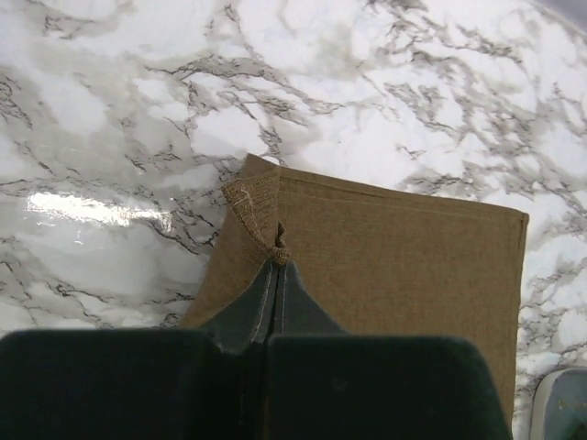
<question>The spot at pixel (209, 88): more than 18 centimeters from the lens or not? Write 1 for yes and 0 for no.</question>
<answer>1</answer>
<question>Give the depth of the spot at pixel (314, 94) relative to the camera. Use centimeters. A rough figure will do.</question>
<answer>30 centimeters, roughly.</answer>
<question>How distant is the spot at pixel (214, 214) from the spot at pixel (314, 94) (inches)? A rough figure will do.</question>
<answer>Looks like 5 inches.</answer>
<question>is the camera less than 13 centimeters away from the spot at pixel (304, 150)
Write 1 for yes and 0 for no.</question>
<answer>0</answer>
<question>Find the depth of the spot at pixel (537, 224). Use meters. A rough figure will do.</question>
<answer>About 0.41 meters.</answer>
